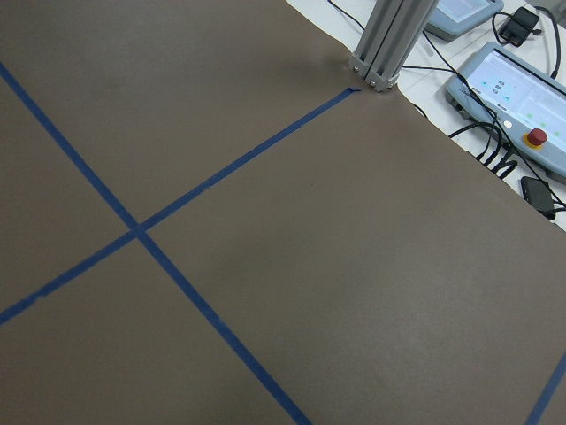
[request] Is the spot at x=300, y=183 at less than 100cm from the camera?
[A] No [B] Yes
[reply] [B]
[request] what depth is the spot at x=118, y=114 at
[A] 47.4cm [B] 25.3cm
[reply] [A]
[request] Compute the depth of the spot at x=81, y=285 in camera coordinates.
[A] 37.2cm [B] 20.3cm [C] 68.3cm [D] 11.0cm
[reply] [A]
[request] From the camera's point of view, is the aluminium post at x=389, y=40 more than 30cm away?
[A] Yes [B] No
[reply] [A]
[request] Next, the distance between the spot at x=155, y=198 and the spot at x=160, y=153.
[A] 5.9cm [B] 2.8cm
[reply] [A]
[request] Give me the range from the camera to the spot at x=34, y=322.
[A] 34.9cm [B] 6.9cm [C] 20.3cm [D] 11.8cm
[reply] [A]
